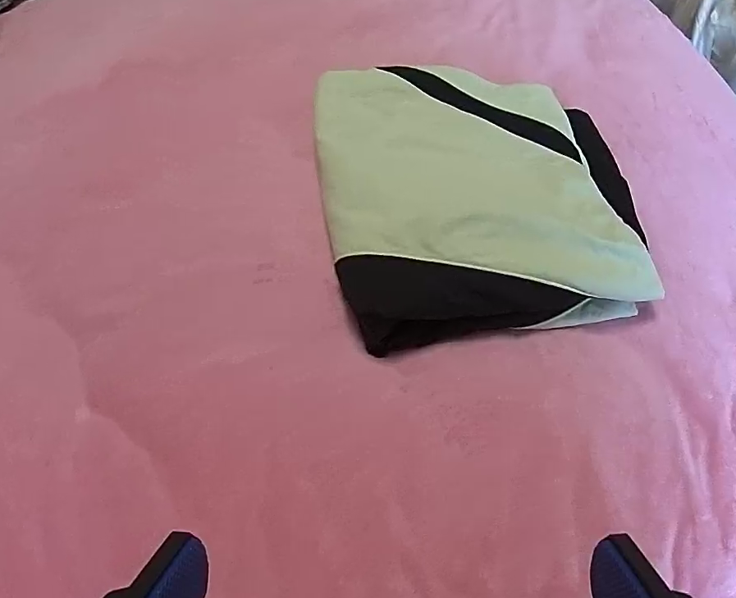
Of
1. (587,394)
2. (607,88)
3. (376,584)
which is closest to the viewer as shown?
(376,584)

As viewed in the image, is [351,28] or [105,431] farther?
[351,28]

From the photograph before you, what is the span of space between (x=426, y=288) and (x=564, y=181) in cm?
18.4

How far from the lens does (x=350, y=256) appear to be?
0.42m

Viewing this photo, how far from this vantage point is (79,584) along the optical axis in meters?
0.33

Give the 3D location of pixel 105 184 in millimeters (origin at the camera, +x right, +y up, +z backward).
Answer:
(-329, 159, -570)

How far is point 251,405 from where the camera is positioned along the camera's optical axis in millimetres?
402

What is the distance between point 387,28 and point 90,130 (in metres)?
0.46

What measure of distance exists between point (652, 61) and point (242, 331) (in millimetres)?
679

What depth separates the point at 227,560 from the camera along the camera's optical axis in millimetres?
339

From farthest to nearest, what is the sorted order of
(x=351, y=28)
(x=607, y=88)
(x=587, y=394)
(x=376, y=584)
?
1. (x=351, y=28)
2. (x=607, y=88)
3. (x=587, y=394)
4. (x=376, y=584)

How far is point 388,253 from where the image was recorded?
41.2cm

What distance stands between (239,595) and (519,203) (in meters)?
0.40

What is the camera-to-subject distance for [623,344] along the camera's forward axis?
1.324 ft

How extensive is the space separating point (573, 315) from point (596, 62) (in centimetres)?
42.9

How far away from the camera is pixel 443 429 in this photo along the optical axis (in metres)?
0.38

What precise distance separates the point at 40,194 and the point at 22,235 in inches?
2.82

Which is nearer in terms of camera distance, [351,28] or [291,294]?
[291,294]

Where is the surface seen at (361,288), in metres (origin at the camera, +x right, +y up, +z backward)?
(-0.005, 0.009, -0.406)

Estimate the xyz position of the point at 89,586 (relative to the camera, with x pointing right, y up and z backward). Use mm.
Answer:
(-244, -230, -330)

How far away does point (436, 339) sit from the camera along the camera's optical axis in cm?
41.5

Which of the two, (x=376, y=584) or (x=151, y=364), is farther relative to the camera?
(x=151, y=364)

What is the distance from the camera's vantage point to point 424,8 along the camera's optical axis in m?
0.71
